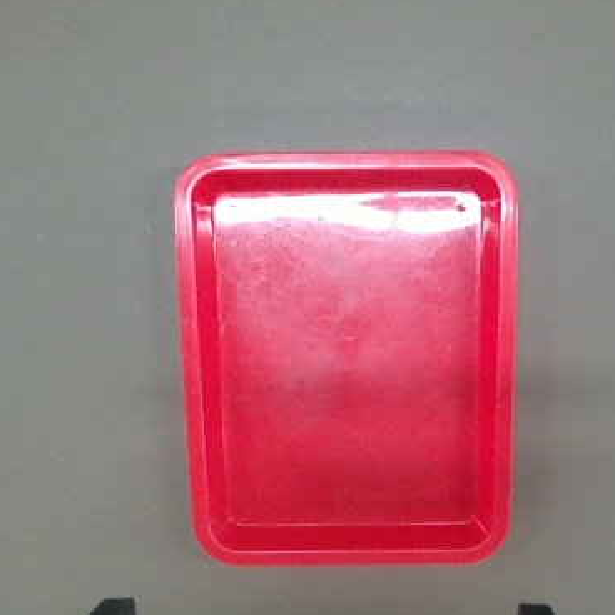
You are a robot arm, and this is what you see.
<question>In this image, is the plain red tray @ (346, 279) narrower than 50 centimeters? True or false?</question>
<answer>true</answer>
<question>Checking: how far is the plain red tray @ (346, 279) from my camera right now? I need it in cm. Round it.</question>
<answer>about 53 centimeters</answer>
